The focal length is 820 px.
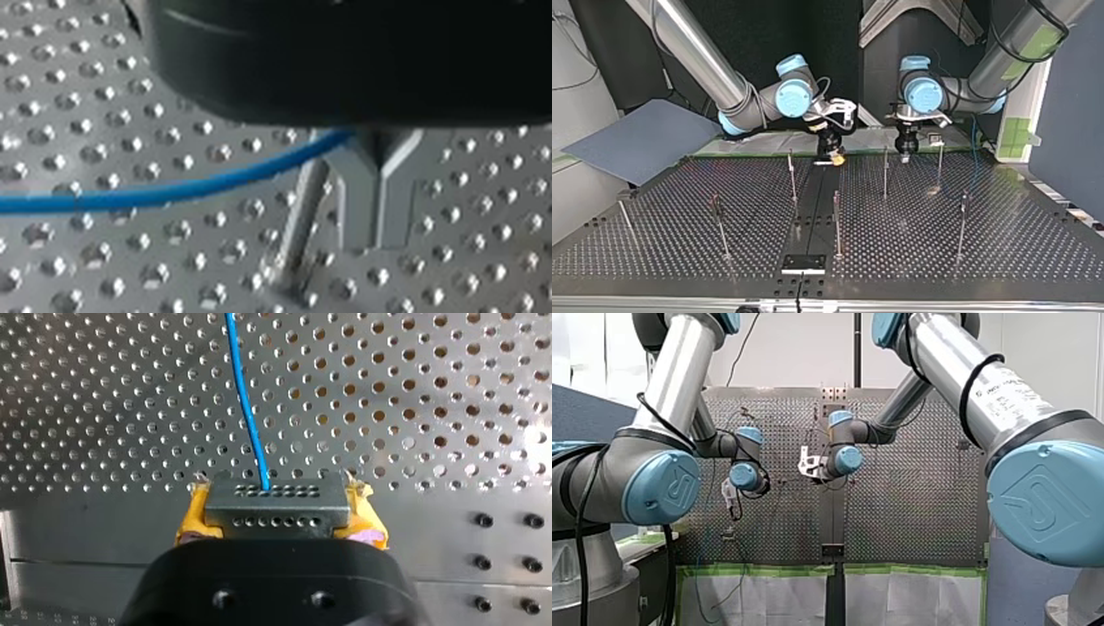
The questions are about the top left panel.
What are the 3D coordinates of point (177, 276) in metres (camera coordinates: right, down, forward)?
(-0.032, 0.039, 0.271)

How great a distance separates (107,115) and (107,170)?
0.091 feet

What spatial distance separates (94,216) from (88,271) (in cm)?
2.2

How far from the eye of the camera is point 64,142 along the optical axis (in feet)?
0.995

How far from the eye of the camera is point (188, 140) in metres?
0.313

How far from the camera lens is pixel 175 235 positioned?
0.283 meters

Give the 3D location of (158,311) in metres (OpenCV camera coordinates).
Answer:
(-0.037, 0.049, 0.262)

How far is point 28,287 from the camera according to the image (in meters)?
0.260

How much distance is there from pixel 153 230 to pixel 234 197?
0.107 ft

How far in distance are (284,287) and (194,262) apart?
0.031 metres

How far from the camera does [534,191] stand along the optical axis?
328mm

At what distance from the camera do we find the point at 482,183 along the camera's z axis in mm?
322

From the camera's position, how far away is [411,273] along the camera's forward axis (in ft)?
0.940

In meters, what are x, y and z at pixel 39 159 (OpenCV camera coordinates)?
(-0.083, 0.001, 0.296)

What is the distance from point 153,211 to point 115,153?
3.0 cm

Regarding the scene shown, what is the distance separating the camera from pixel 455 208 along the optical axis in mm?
312

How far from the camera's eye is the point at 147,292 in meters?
0.265
